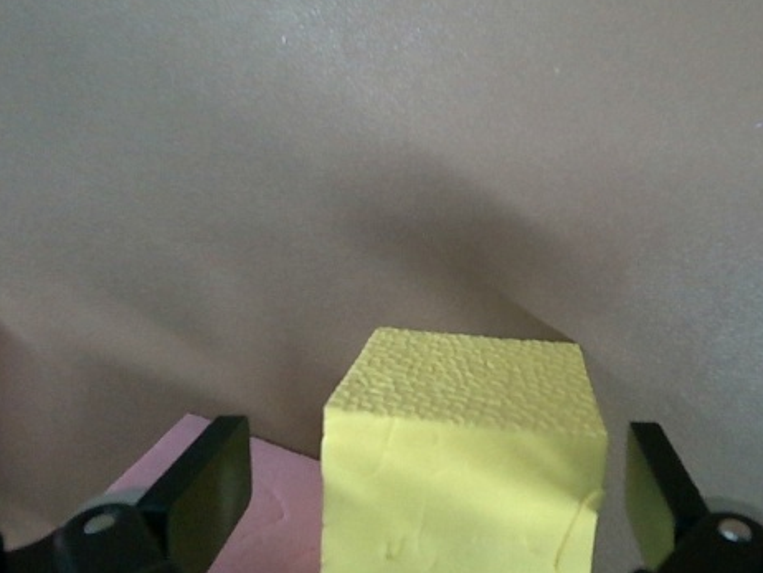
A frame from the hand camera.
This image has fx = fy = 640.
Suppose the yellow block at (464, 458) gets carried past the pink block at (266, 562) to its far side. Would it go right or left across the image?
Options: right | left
left
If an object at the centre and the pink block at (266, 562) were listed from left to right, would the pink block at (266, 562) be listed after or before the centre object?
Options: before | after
before
